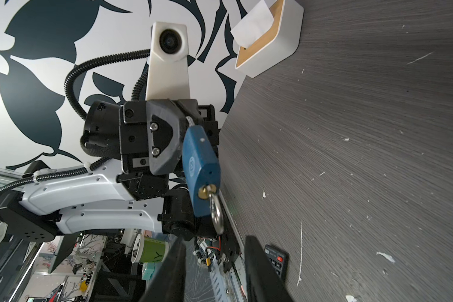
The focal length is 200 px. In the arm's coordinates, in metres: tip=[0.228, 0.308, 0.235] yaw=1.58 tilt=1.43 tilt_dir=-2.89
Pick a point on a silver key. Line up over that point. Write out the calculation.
Silver key: pixel (217, 213)
Going straight down, the gripper lands at: (434, 295)
Gap right in the image ≈ -0.003 m
Gap up in the image ≈ 0.017 m
Image right, in the arm's axes = (cos(yaw), sin(yaw)) = (cos(1.58), sin(1.58)) = (-0.009, 1.000)
Image up, in the arm's axes = (-sin(yaw), cos(yaw)) = (-1.000, -0.009)
Move = gap right × image right + gap up × image up = -0.003 × (-0.009, 1.000) + 0.017 × (-1.000, -0.009) = (-0.017, -0.003) m
Goal = tip + move = (0.228, 0.308) + (-0.017, -0.003) = (0.211, 0.305) m
Distance to move = √((-0.017)² + (-0.003)²) = 0.017 m
Lined up already (within 0.02 m)? 0.017 < 0.02, so yes
